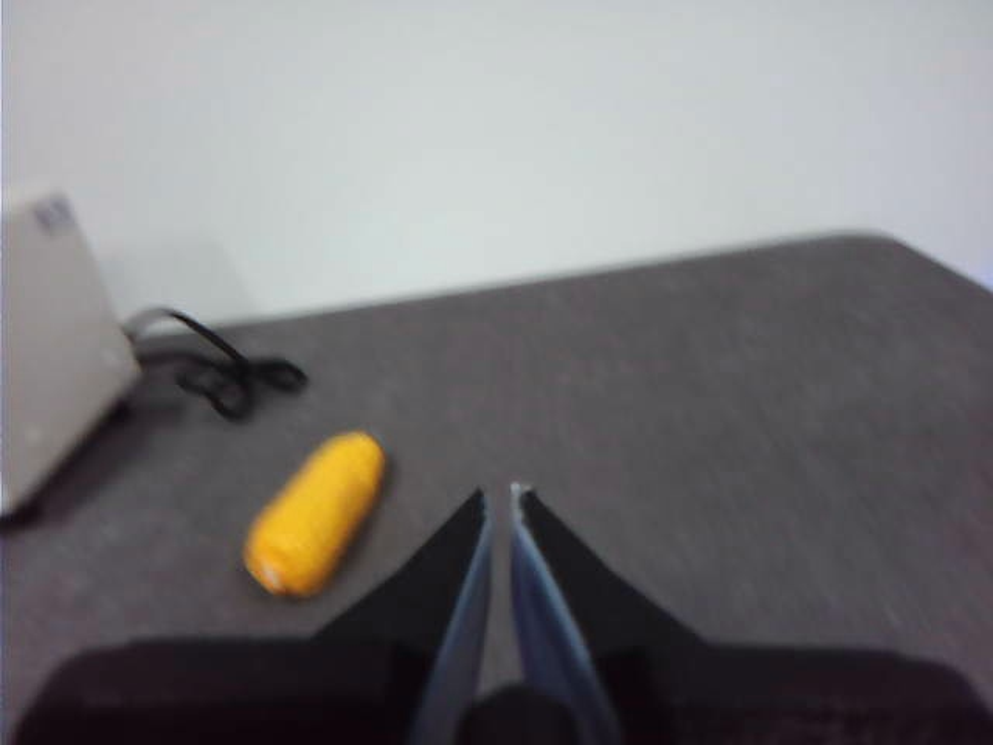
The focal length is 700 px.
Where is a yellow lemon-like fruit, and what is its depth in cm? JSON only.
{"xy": [301, 534], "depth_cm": 37.7}
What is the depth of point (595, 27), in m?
0.67
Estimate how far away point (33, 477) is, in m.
0.47
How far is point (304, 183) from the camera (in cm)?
72.7
